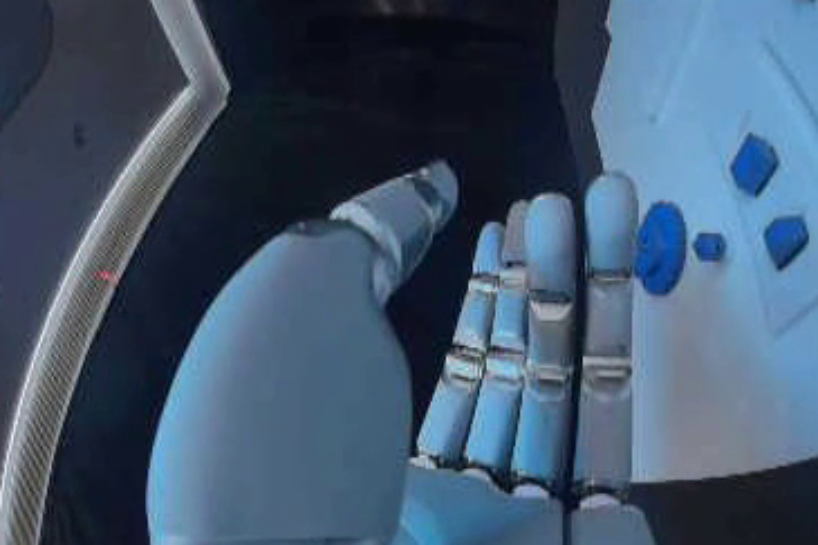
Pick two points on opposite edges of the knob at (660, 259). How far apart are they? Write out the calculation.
Real span ≈ 5.6 cm
Opposite edges: (657, 295), (665, 203)
Span in the image = sqrt((665 - 657)^2 + (295 - 203)^2) = 92 px
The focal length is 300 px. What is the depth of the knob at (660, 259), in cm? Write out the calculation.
Depth = focal length * real span / span in the image = 300 * 5.6 / 92 = 18.3 cm
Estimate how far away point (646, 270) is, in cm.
19.3
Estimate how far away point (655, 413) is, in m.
0.18
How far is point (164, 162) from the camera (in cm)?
127.2
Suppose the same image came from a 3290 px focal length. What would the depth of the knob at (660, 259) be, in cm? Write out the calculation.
Depth = focal length * real span / span in the image = 3290 * 5.6 / 92 = 200.3 cm
